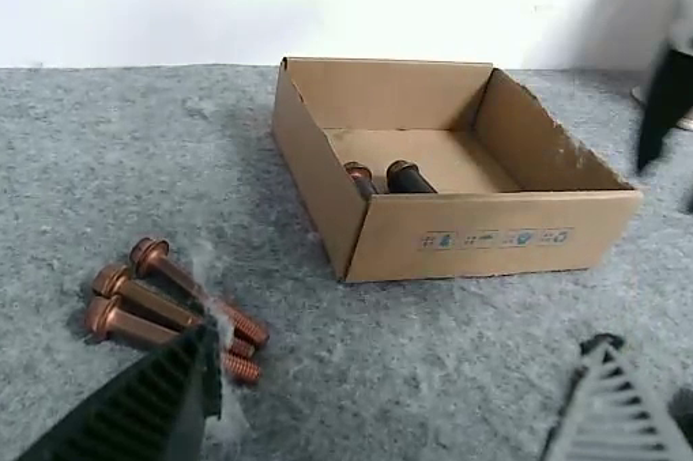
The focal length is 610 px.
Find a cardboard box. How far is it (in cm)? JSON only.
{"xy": [528, 201], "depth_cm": 29.1}
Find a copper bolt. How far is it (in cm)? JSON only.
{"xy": [115, 280], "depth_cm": 26.6}
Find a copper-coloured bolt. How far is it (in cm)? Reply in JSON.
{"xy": [147, 256], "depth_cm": 28.4}
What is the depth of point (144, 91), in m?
0.438
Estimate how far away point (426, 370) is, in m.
0.268
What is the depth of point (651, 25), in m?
0.594
